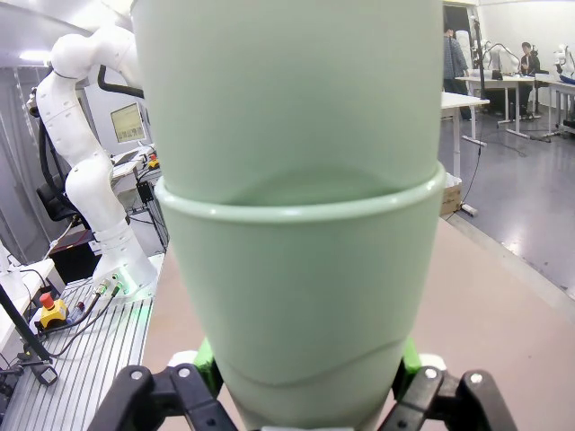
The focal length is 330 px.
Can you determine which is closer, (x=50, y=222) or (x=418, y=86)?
(x=418, y=86)

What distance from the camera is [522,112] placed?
159.54 inches

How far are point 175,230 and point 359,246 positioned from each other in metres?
0.04

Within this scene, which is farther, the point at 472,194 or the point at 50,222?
the point at 50,222

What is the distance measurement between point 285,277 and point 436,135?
46 mm

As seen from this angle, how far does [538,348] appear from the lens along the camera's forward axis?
0.997ft

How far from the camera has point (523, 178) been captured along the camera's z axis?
8.625ft

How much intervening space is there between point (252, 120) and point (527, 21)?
19.831 ft

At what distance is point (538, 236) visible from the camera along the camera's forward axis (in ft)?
6.02

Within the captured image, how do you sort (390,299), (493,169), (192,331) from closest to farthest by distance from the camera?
(390,299) < (192,331) < (493,169)

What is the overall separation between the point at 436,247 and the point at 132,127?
3.17 meters

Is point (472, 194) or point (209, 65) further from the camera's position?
point (472, 194)

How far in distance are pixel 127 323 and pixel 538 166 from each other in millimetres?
3924

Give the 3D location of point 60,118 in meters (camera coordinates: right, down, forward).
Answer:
(-0.557, -0.265, 0.615)

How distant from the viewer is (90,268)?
2.02 meters

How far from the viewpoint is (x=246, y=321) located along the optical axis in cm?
7.5

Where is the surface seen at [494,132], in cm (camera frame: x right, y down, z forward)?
(311.4, -142.0, 402.2)

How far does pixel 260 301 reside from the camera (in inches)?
2.75

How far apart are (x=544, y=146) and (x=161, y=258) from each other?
4616mm

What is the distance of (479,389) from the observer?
7.6 centimetres

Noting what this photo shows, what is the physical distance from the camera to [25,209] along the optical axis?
3212 mm

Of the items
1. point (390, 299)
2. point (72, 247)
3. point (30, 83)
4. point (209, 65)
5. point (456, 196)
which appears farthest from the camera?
point (30, 83)

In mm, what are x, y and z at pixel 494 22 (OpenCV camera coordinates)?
(3534, -3492, 3898)
